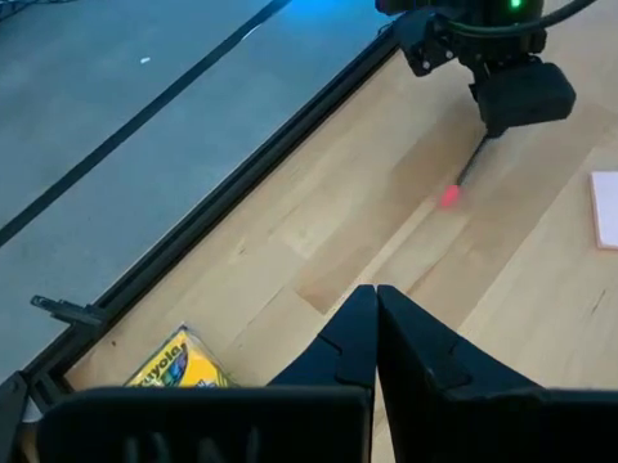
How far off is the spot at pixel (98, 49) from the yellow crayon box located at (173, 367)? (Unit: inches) roughly 83.1 inches
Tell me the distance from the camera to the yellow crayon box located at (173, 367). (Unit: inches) roughly 13.2 inches
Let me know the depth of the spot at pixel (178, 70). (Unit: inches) roughly 72.3 inches
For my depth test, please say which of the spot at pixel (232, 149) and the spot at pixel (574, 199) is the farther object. the spot at pixel (232, 149)
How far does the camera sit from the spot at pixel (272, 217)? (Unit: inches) roughly 16.5 inches
